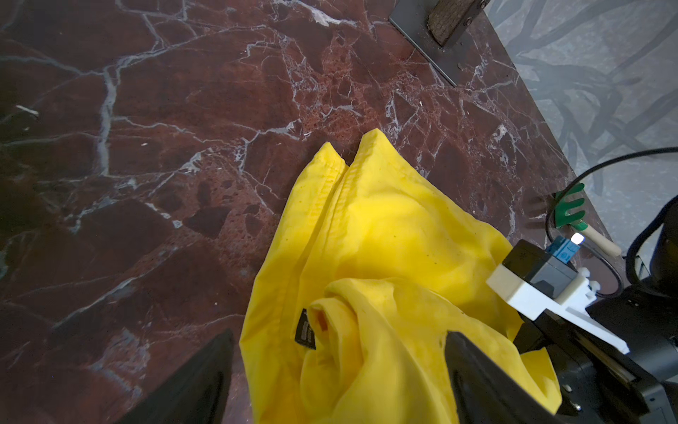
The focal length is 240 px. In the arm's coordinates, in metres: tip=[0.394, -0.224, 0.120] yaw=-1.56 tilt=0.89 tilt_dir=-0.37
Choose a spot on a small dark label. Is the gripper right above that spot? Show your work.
Small dark label: at (304, 337)
Where the gripper would land: (284, 325)
Error right in the image ≈ 0.011 m
Error up in the image ≈ -0.007 m
Image right, in the arm's axes = (cos(yaw), sin(yaw)) = (cos(-1.56), sin(-1.56)) = (0.011, -1.000)
Image up, in the arm's axes = (-sin(yaw), cos(yaw)) = (1.000, 0.011)
Move = error right · image right + error up · image up = 0.011 · (0.011, -1.000) + (-0.007) · (1.000, 0.011) = (-0.007, -0.011) m
New position = tip + move = (0.394, -0.224) + (-0.007, -0.011) = (0.387, -0.235) m
Distance to move = √((-0.007)² + (-0.011)²) = 0.013 m
Lined up (within 0.02 m)? 0.013 < 0.02, so yes
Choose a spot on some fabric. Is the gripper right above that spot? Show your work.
Fabric: at (380, 258)
Where the gripper would land: (284, 325)
Error right in the image ≈ 0.086 m
Error up in the image ≈ 0.051 m
Image right, in the arm's axes = (cos(yaw), sin(yaw)) = (cos(-1.56), sin(-1.56)) = (0.011, -1.000)
Image up, in the arm's axes = (-sin(yaw), cos(yaw)) = (1.000, 0.011)
Move = error right · image right + error up · image up = 0.086 · (0.011, -1.000) + 0.051 · (1.000, 0.011) = (0.052, -0.085) m
New position = tip + move = (0.394, -0.224) + (0.052, -0.085) = (0.446, -0.309) m
Distance to move = √(0.052² + (-0.085)²) = 0.100 m
Lined up (within 0.02 m)? 0.100 ≥ 0.02, so no
